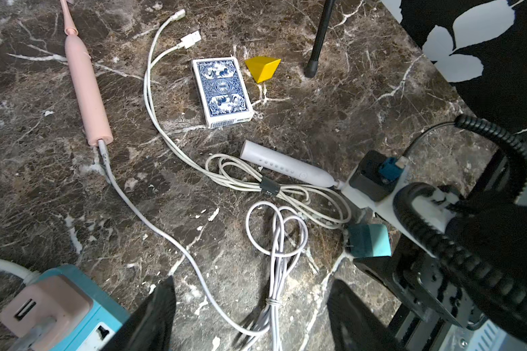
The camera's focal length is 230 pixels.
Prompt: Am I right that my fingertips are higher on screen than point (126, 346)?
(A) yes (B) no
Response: (A) yes

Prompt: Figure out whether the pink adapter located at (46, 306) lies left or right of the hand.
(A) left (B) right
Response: (A) left

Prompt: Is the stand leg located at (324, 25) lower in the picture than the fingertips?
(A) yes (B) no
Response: (B) no

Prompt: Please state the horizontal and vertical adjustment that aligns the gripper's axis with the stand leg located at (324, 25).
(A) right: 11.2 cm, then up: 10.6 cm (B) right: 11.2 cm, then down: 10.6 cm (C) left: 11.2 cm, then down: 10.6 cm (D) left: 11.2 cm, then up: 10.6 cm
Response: (A) right: 11.2 cm, then up: 10.6 cm

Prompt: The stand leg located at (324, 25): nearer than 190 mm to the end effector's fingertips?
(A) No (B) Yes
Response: (A) No

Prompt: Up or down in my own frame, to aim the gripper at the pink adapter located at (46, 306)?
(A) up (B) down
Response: (B) down

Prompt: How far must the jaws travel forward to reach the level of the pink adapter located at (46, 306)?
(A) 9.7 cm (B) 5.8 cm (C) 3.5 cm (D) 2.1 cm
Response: (C) 3.5 cm

